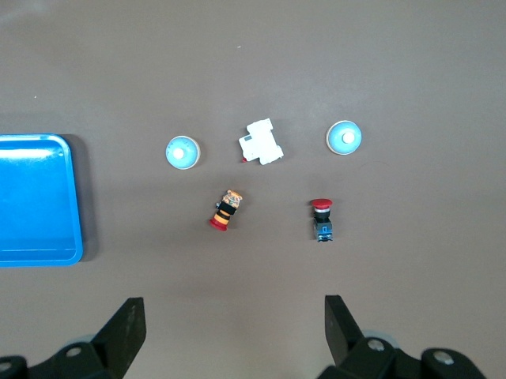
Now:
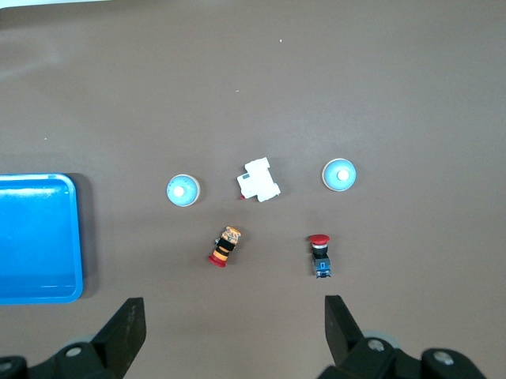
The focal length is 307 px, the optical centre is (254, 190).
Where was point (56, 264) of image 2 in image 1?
[54, 227]
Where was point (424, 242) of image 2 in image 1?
[426, 207]
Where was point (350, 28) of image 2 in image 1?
out of view
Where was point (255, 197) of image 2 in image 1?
[257, 159]
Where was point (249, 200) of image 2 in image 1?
[251, 163]
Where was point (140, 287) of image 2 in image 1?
[141, 251]
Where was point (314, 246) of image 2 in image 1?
[316, 210]
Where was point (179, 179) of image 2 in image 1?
[179, 141]
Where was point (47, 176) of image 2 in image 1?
[39, 137]
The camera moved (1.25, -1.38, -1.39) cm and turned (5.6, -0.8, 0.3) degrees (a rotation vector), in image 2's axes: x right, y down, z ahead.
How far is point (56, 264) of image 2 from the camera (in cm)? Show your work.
Match in image 1: (54, 227)
Lens distortion: small
Without the rotation = (54, 227) rotated by (-5.6, 0.8, -0.3) degrees = (57, 258)
Disparity in y = 258 - 264 = -6 px, too small to triangulate
Depth ~ 63.7 cm
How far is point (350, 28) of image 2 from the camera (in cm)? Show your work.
Match in image 1: out of view, so can't triangulate
Depth ~ 58.3 cm
